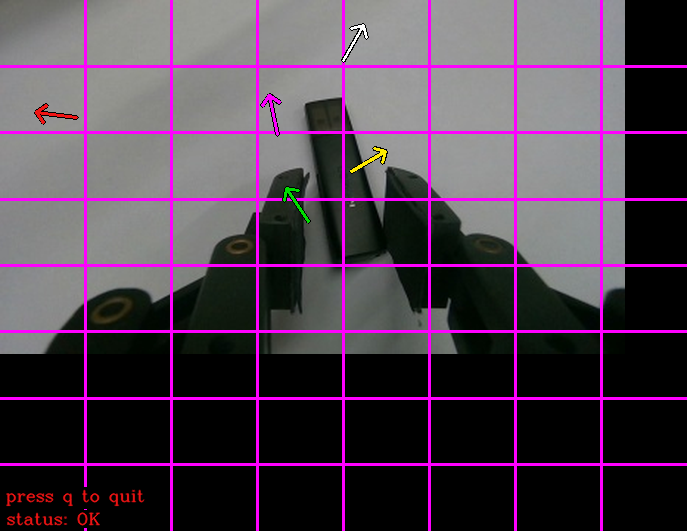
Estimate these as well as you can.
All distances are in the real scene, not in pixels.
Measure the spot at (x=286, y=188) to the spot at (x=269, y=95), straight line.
Roughly 0.061 m in a straight line.
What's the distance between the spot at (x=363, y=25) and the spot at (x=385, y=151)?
My estimate is 0.066 m.
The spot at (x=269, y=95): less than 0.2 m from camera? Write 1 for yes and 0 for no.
1
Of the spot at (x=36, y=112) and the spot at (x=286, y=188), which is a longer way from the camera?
It's the spot at (x=36, y=112).
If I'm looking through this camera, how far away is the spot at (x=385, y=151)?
Estimated at 0.125 m.
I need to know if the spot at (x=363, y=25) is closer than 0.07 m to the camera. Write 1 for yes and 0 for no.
0
